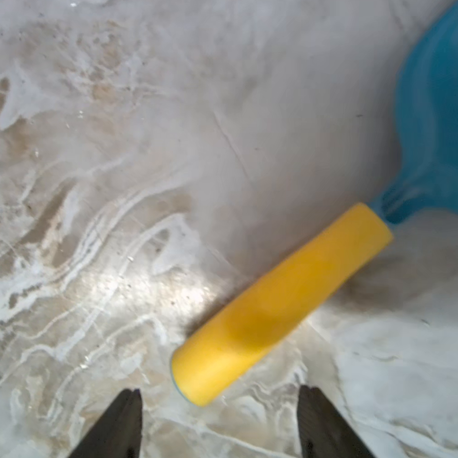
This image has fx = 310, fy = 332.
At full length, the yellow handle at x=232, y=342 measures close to 10.0 cm.
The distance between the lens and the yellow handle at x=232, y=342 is 12.3 cm.
